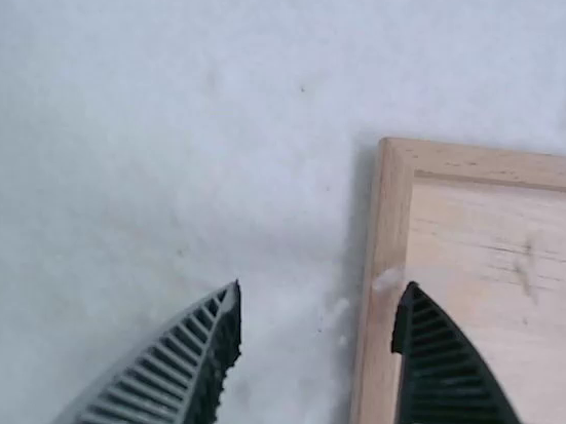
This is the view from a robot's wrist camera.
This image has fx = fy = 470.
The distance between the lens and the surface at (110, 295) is 13.3 cm.
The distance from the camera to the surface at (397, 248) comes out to 13.8 cm.
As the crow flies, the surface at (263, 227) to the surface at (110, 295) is 4.9 cm.
